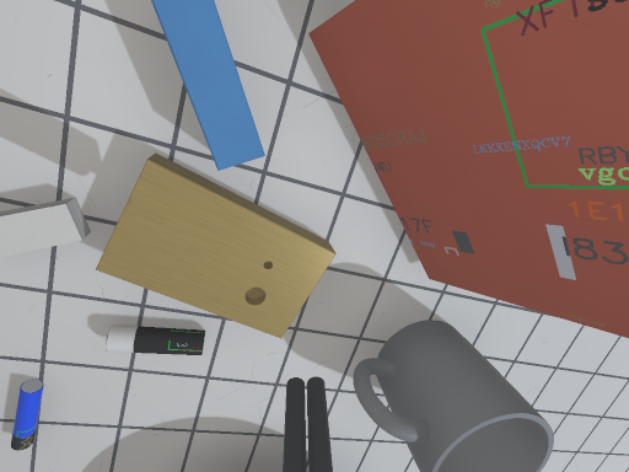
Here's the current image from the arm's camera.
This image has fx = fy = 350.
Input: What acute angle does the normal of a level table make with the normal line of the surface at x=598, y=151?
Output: Approximately 67°.
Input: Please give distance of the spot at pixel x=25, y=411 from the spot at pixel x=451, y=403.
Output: Approximately 234 millimeters.
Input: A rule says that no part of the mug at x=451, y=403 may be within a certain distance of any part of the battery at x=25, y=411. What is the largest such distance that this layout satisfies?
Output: Approximately 176 millimeters.
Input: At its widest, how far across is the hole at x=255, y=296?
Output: Approximately 11 millimeters.
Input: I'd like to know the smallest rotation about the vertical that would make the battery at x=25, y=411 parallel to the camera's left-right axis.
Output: Approximately 69°.
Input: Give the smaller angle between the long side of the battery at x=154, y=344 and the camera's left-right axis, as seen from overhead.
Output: Approximately 13°.
